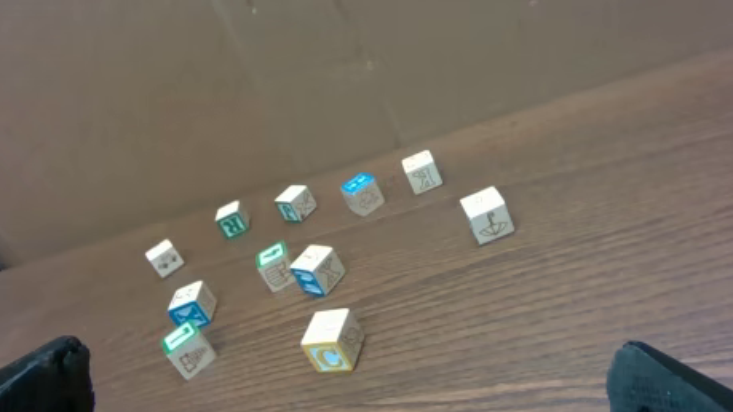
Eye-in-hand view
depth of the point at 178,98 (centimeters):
68.5
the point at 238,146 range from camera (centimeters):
70.8
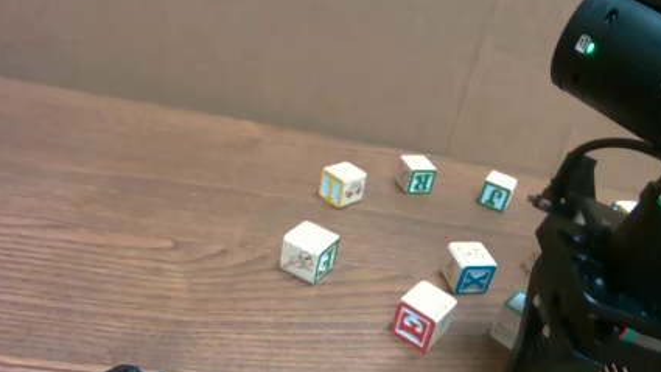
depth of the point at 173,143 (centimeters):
53.2
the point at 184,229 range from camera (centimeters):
40.8
